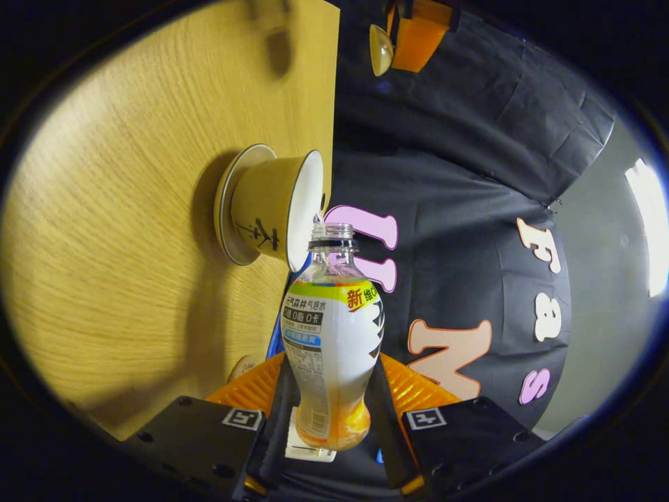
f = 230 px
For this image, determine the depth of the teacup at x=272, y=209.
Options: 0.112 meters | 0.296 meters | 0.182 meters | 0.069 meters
0.112 meters
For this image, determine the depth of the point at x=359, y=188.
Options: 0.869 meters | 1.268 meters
0.869 meters
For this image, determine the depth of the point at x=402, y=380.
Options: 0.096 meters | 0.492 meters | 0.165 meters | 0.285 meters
0.096 meters
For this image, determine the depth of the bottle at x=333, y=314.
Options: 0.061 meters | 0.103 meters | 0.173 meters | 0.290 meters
0.103 meters
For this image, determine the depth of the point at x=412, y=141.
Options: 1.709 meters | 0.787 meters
0.787 meters
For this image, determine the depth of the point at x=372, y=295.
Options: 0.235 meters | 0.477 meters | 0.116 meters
0.116 meters
